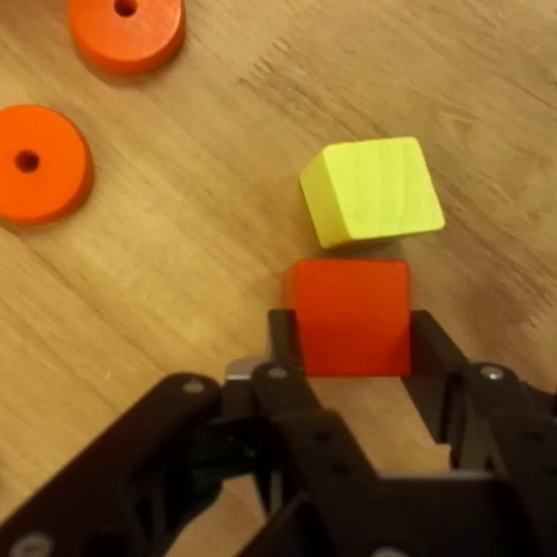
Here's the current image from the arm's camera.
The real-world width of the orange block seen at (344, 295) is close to 3 cm.
